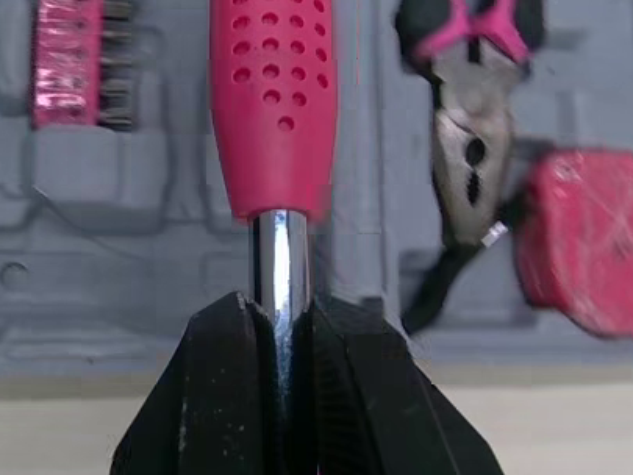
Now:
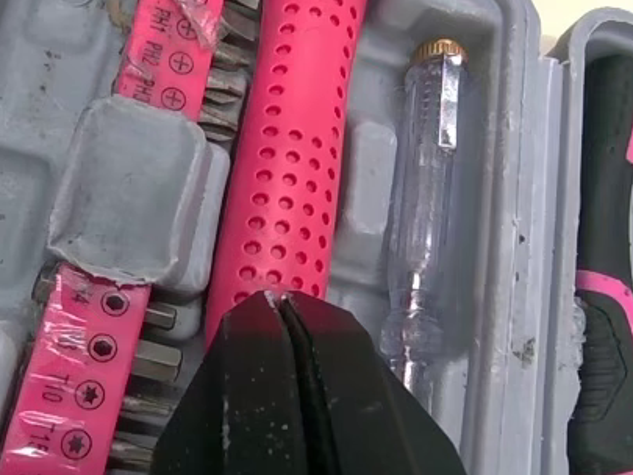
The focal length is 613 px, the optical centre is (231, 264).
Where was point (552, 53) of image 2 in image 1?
out of view
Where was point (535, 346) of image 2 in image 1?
out of view
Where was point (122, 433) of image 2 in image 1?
[106, 51]
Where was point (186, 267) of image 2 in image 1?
out of view
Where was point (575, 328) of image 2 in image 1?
out of view
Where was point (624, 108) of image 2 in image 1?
out of view
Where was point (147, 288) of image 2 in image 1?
out of view
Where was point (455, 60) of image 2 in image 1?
out of view
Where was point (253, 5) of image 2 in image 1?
out of view
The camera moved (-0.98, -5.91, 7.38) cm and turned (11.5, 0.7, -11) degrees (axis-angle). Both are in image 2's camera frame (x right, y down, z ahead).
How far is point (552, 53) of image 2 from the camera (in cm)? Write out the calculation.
In image 1: out of view, so can't triangulate
Depth ≈ 14.3 cm
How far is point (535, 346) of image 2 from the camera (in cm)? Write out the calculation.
In image 1: out of view, so can't triangulate
Depth ≈ 11.7 cm
